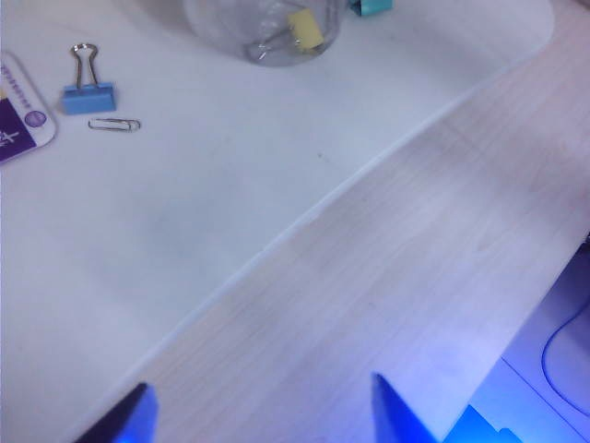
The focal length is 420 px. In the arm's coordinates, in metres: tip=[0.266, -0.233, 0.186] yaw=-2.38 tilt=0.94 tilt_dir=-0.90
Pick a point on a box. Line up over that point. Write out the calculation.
Box: at (263, 29)
Going straight down, the gripper lands at: (248, 405)
Offset right in the picture ≈ -0.009 m, ignoring height (the point only appears right of the landing spot because of the viewpoint)
Offset up in the picture ≈ 0.228 m
Picture right, in the arm's axes = (cos(yaw), sin(yaw)) = (cos(-2.38), sin(-2.38)) = (-0.724, -0.690)
Picture up, in the arm's axes = (-sin(yaw), cos(yaw)) = (0.690, -0.724)
Move = offset right × picture right + offset up × picture up = -0.009 × (-0.724, -0.690) + 0.228 × (0.690, -0.724) = (0.164, -0.159) m
Goal = tip + move = (0.266, -0.233) + (0.164, -0.159) = (0.430, -0.392) m
Length of the move = √(0.164² + (-0.159)²) = 0.228 m
Lined up before moving (within 0.02 m)? 0.228 ≥ 0.02, so no
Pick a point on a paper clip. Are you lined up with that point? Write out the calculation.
Paper clip: at (115, 123)
Going straight down, the gripper lands at: (248, 405)
Offset right in the picture ≈ -0.087 m
Offset up in the picture ≈ 0.144 m
Picture right, in the arm's axes = (cos(yaw), sin(yaw)) = (cos(-2.38), sin(-2.38)) = (-0.724, -0.690)
Picture up, in the arm's axes = (-sin(yaw), cos(yaw)) = (0.690, -0.724)
Move = offset right × picture right + offset up × picture up = -0.087 × (-0.724, -0.690) + 0.144 × (0.690, -0.724) = (0.162, -0.044) m
Goal = tip + move = (0.266, -0.233) + (0.162, -0.044) = (0.428, -0.277) m
Length of the move = √(0.162² + (-0.044)²) = 0.168 m
Lined up (within 0.02 m)? 0.168 ≥ 0.02, so no
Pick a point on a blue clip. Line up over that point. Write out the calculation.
Blue clip: at (89, 93)
Going straight down, the gripper lands at: (248, 405)
Offset right in the picture ≈ -0.101 m
Offset up in the picture ≈ 0.156 m
Picture right, in the arm's axes = (cos(yaw), sin(yaw)) = (cos(-2.38), sin(-2.38)) = (-0.724, -0.690)
Picture up, in the arm's axes = (-sin(yaw), cos(yaw)) = (0.690, -0.724)
Move = offset right × picture right + offset up × picture up = -0.101 × (-0.724, -0.690) + 0.156 × (0.690, -0.724) = (0.181, -0.043) m
Goal = tip + move = (0.266, -0.233) + (0.181, -0.043) = (0.447, -0.276) m
Length of the move = √(0.181² + (-0.043)²) = 0.186 m
Lined up before moving (within 0.02 m)? 0.186 ≥ 0.02, so no
